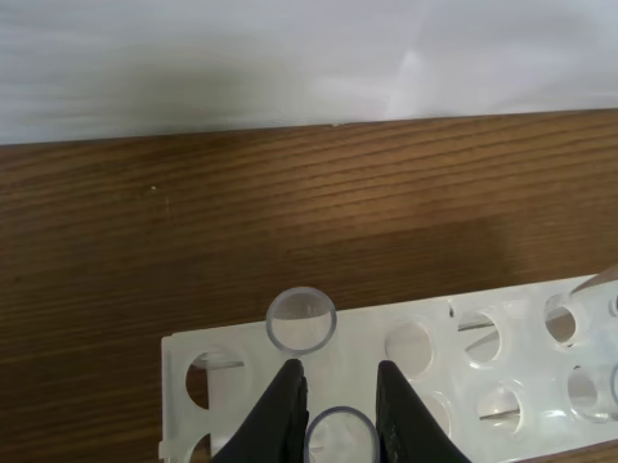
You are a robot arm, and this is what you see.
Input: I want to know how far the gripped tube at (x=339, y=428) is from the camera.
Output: The gripped tube at (x=339, y=428) lies at roughly 12.2 cm from the camera.
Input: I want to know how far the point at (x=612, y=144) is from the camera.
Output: The point at (x=612, y=144) lies at roughly 28.6 cm from the camera.
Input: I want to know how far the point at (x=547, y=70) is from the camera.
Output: The point at (x=547, y=70) lies at roughly 25.7 cm from the camera.
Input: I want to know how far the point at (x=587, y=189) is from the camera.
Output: The point at (x=587, y=189) lies at roughly 27.0 cm from the camera.
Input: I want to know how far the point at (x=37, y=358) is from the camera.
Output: The point at (x=37, y=358) lies at roughly 21.3 cm from the camera.
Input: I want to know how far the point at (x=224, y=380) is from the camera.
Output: The point at (x=224, y=380) lies at roughly 12.5 cm from the camera.
